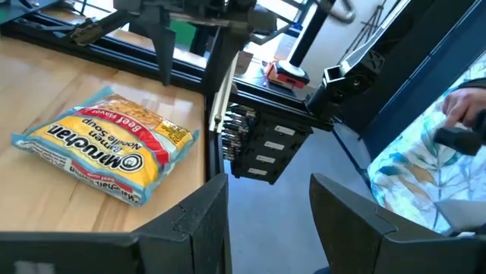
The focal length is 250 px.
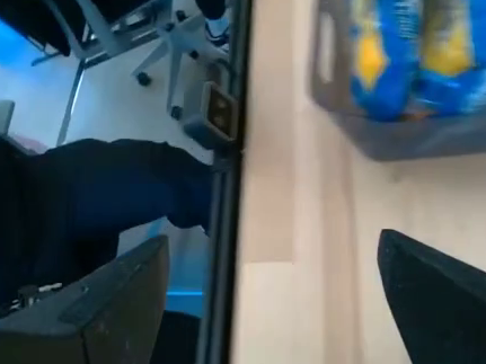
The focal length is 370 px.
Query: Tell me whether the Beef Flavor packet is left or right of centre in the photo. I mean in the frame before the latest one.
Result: left
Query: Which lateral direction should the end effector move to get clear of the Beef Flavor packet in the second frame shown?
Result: left
